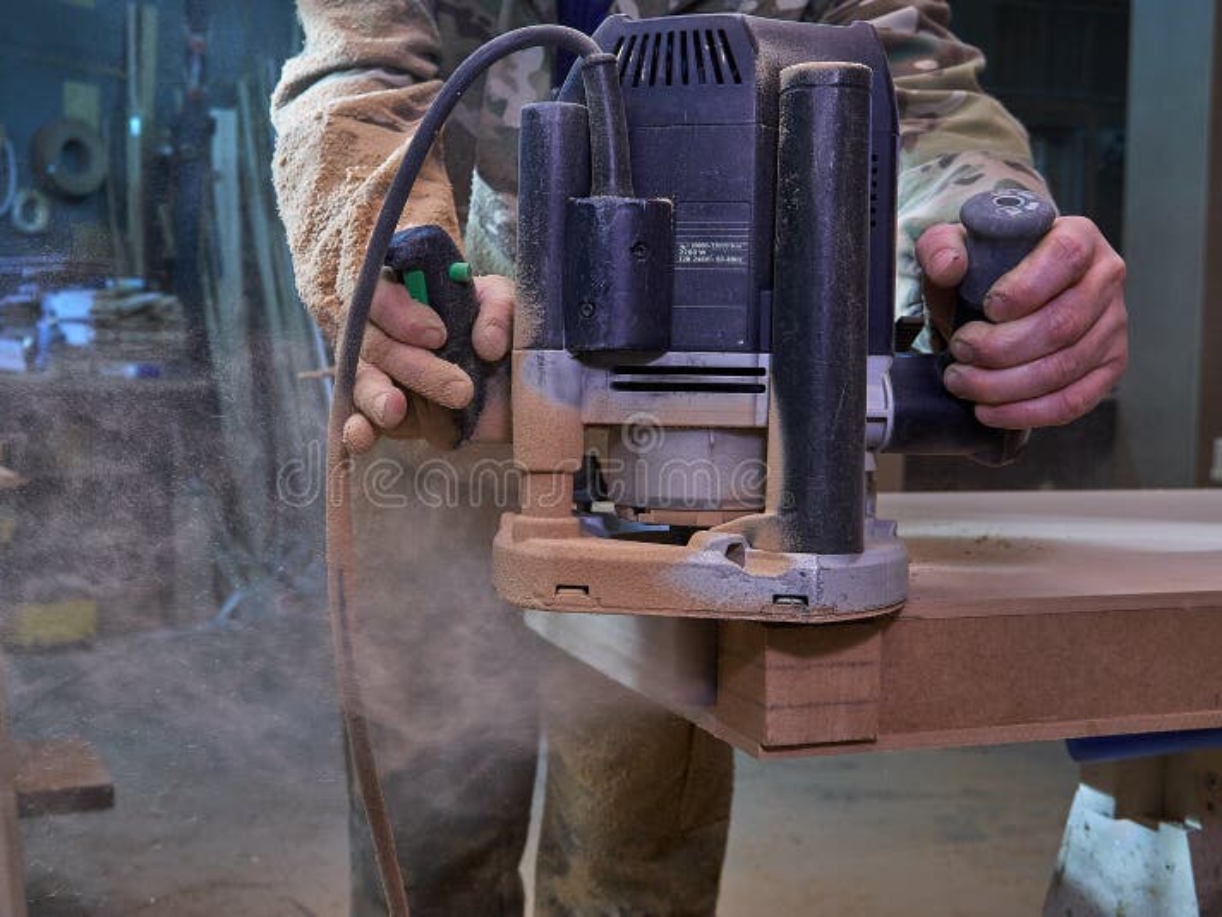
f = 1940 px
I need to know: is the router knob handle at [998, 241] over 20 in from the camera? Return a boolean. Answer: true
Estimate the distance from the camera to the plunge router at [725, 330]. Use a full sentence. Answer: Measured from the camera, the plunge router at [725, 330] is 37.0 in away.
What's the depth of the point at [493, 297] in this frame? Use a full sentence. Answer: The point at [493, 297] has a depth from the camera of 38.9 in.
